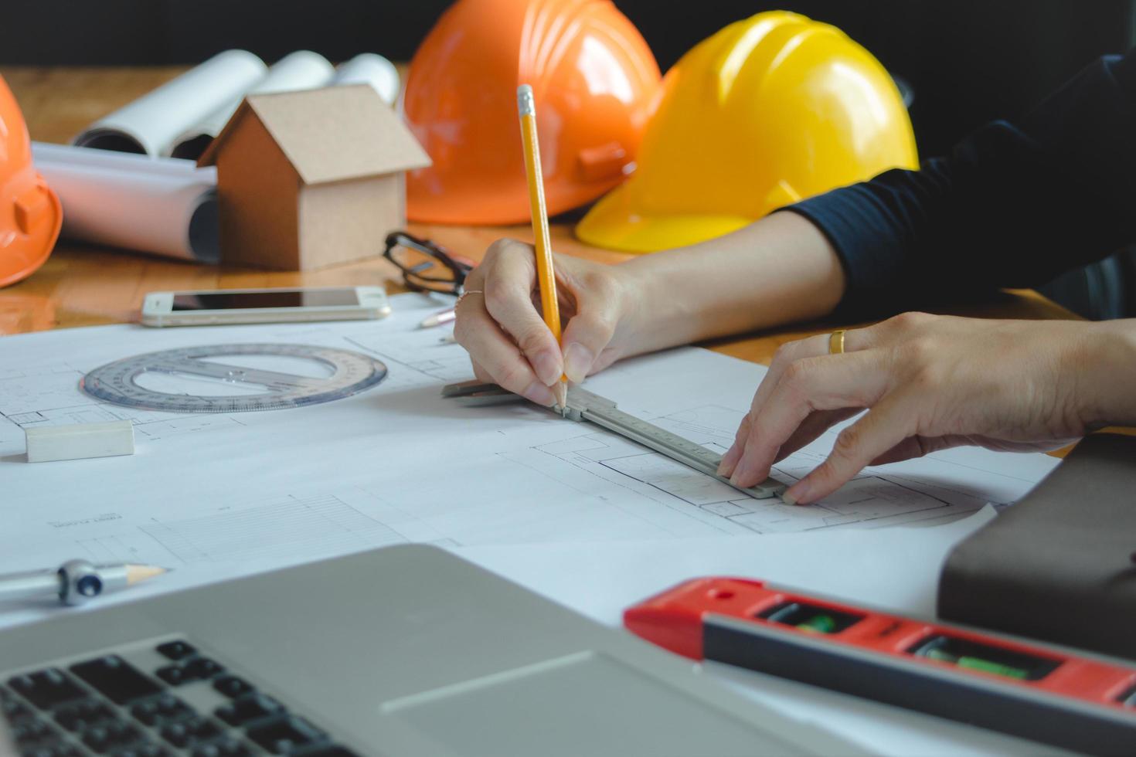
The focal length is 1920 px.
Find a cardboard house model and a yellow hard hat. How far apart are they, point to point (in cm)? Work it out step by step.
Cardboard house model: pixel (311, 177), depth: about 118.4 cm
Yellow hard hat: pixel (753, 134), depth: about 122.5 cm
Offset across the image: about 27.8 cm
Depth offset = 122.5 - 118.4 = 4.1 cm
Total distance = sqrt(offset across the image^2 + depth offset^2) = sqrt(27.8^2 + 4.1^2) = 28.1 cm
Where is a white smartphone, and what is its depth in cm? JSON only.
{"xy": [263, 307], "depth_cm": 108.9}
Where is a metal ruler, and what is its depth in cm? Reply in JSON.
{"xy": [619, 426], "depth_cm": 89.9}
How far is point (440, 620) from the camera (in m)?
0.683
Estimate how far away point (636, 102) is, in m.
1.370
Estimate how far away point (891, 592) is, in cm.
72.9
